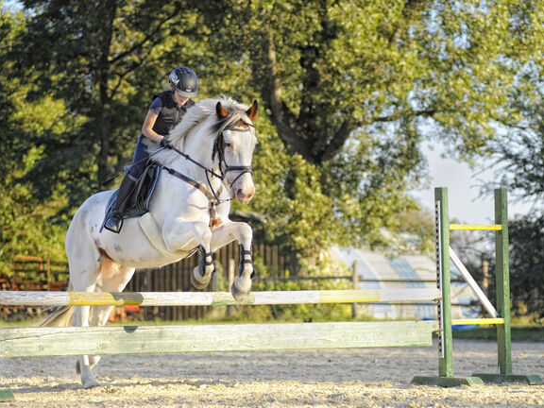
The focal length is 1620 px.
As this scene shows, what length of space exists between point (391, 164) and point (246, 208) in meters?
8.09

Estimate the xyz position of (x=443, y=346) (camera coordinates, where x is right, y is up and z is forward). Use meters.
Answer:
(1.48, -1.23, 14.07)

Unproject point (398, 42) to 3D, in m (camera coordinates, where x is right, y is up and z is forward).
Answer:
(2.92, 3.73, 37.68)

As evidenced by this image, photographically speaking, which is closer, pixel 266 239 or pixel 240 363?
pixel 240 363

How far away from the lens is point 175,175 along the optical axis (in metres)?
12.7

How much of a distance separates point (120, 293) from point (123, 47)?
116 ft

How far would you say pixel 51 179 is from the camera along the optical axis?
136 ft

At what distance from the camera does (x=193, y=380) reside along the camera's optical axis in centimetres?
1561

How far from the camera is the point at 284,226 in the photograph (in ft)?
125

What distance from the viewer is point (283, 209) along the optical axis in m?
37.8

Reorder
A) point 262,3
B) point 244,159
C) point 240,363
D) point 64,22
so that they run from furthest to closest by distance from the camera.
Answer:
1. point 64,22
2. point 262,3
3. point 240,363
4. point 244,159

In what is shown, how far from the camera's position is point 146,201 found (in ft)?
42.7

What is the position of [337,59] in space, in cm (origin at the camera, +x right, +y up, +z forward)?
(142, 314, 3520)

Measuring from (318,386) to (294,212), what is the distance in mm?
23743

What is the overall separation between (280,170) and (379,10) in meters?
5.30

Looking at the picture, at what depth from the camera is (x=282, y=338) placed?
12.4m

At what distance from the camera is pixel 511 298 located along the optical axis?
101ft

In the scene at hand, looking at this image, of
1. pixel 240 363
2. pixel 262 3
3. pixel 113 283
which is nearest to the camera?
pixel 113 283

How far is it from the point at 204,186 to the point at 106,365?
7.95 metres

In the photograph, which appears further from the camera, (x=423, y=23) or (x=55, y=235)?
(x=55, y=235)

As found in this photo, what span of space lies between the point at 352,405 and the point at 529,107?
23596 mm

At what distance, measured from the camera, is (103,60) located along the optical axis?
137 ft

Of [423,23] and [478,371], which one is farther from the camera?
[423,23]
